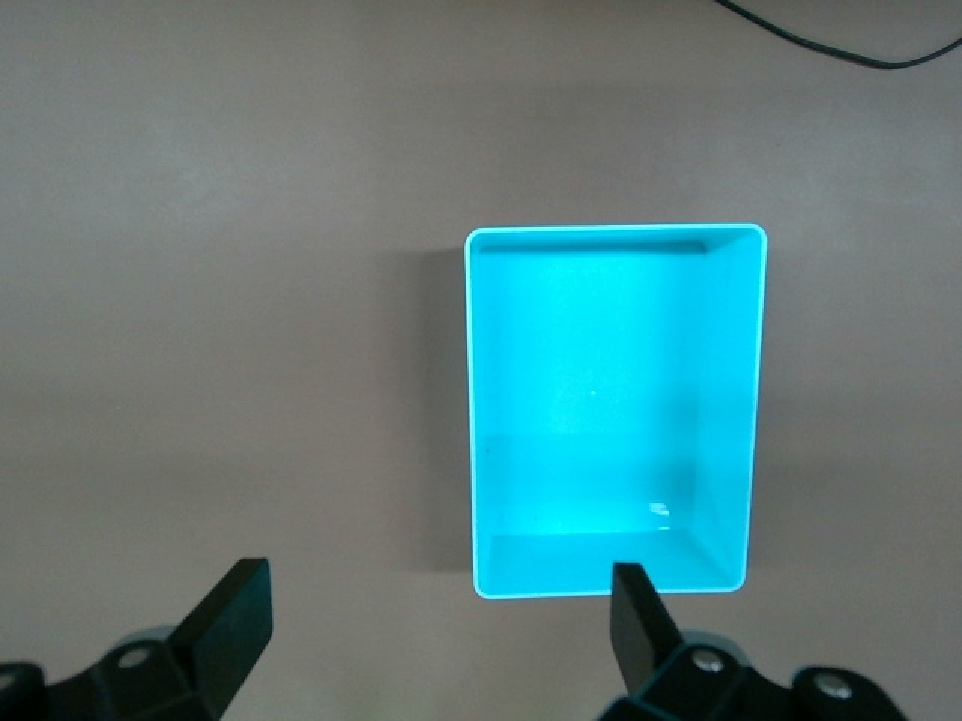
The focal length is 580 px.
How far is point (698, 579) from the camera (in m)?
0.51
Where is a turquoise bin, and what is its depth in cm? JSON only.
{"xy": [617, 334], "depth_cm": 55.3}
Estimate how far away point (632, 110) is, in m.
0.52
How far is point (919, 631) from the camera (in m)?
0.60
